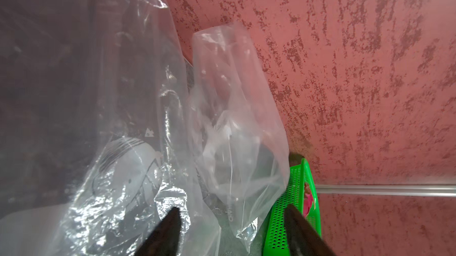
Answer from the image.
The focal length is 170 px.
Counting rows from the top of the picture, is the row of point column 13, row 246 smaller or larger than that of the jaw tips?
Larger.

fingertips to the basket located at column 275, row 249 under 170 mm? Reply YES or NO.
NO.

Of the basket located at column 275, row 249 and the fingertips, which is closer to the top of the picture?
The fingertips.

